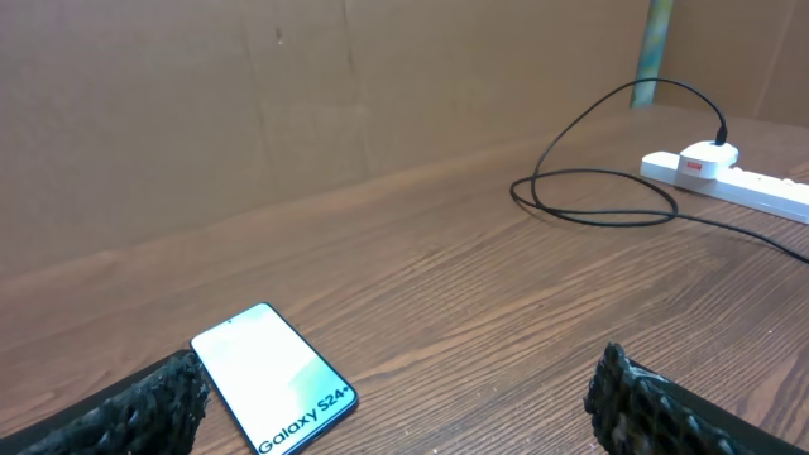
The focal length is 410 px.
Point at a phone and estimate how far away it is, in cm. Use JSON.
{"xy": [287, 393], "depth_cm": 28.9}
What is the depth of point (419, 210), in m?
0.56
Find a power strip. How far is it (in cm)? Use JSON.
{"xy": [698, 171], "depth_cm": 52.1}
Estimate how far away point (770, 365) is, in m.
0.30
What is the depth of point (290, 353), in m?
0.32
